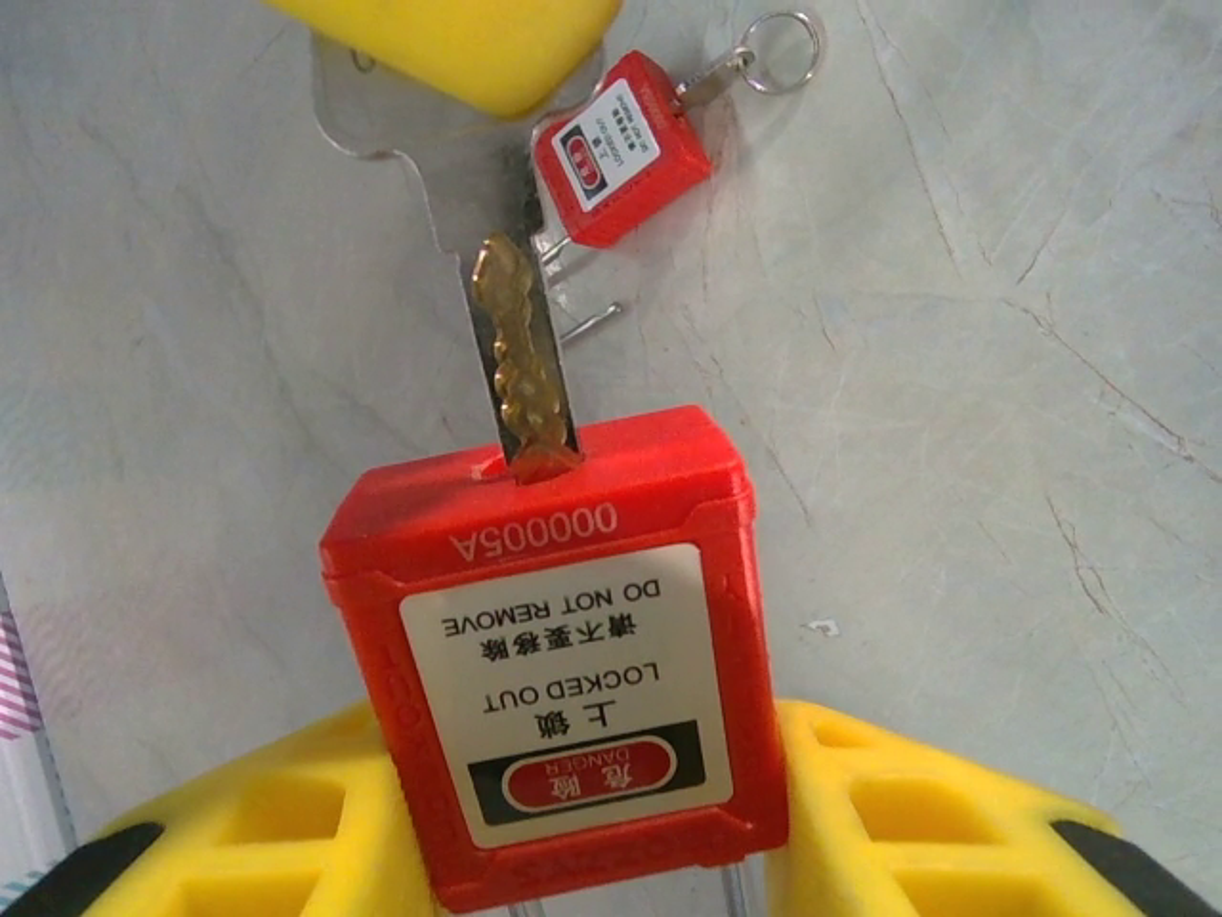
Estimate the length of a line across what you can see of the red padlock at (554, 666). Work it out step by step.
Physical span: about 3.6 cm
Opposite edges: (374, 703), (763, 624)
Span in the image = sqrt((763 - 374)^2 + (703 - 624)^2) = 397 px
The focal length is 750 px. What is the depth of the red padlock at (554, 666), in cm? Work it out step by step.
Depth = focal length * physical span / span in the image = 750 * 3.6 / 397 = 6.8 cm
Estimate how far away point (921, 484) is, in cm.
20.9
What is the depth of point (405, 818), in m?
0.068
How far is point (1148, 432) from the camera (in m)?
0.181
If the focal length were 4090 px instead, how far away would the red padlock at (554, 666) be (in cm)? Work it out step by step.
Depth = focal length * physical span / span in the image = 4090 * 3.6 / 397 = 37.1 cm
